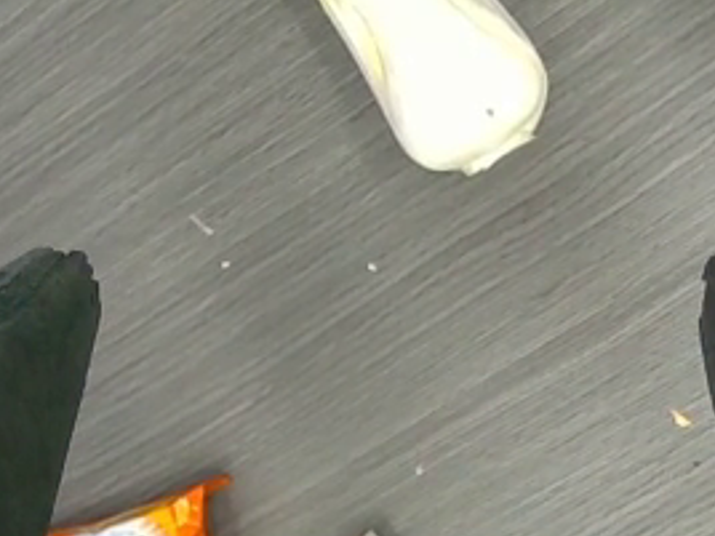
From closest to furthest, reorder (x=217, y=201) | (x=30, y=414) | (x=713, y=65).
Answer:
(x=30, y=414) < (x=713, y=65) < (x=217, y=201)

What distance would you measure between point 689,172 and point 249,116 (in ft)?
0.52

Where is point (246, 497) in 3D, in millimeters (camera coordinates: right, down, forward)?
(-40, 82, 395)

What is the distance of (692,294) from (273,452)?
159mm

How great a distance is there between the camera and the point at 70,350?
14.4 centimetres

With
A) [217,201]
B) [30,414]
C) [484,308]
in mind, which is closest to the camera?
[30,414]

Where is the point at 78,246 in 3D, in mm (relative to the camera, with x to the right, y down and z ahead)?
(-106, -9, 409)

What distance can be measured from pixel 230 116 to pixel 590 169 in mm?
134

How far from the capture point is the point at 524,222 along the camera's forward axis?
0.36 meters

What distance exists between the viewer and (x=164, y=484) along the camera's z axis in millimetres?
404

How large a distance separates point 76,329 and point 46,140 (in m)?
0.28

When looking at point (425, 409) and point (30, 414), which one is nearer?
point (30, 414)

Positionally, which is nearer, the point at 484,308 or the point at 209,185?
the point at 484,308

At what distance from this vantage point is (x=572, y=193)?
357 mm

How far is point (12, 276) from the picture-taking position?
0.433ft

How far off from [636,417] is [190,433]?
0.530ft

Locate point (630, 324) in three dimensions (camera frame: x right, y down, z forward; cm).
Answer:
(9.3, 1.9, 35.4)

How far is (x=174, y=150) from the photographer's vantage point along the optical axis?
0.40 m

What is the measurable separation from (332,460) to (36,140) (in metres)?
0.17

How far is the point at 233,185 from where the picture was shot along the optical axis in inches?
15.36

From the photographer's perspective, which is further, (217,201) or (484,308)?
(217,201)

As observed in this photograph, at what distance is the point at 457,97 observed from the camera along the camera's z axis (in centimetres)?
31.2

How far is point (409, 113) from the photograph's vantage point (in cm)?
31.7
